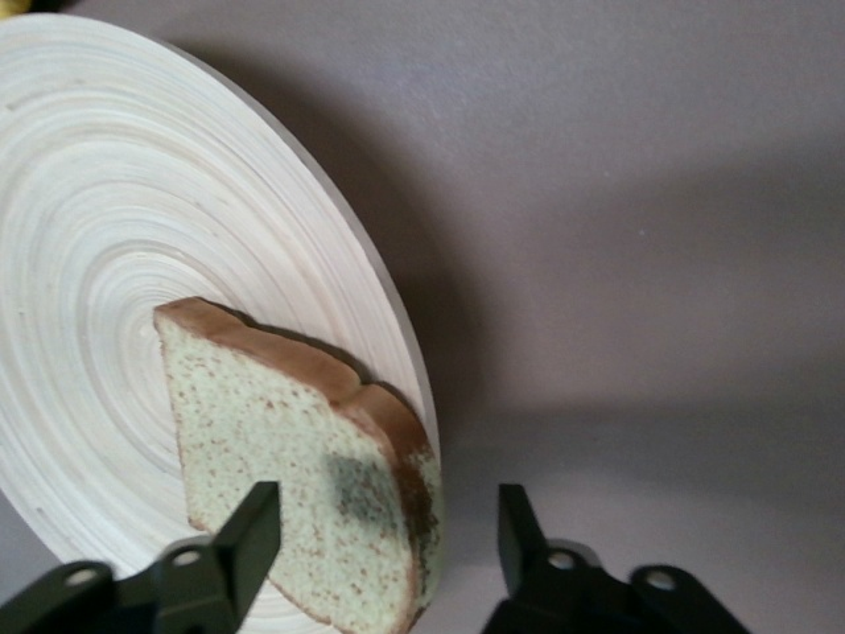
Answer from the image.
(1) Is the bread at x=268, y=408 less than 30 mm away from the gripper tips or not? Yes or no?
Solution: no
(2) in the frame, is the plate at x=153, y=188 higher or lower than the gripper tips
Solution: higher
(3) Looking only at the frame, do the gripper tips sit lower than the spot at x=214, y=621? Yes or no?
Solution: no
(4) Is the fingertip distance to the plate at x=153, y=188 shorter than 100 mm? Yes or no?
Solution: no
